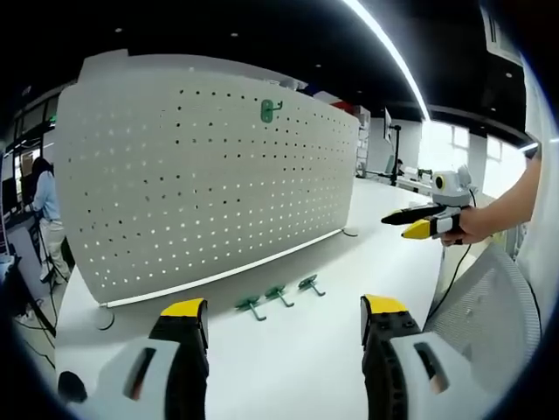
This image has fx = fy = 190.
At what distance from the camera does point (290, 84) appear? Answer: Depth: 2390 mm.
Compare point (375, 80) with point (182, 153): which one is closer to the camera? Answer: Pretty sure it's point (182, 153).
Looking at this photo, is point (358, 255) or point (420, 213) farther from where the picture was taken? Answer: Point (358, 255), I'd say.
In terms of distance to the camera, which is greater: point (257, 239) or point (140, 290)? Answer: That's point (257, 239).
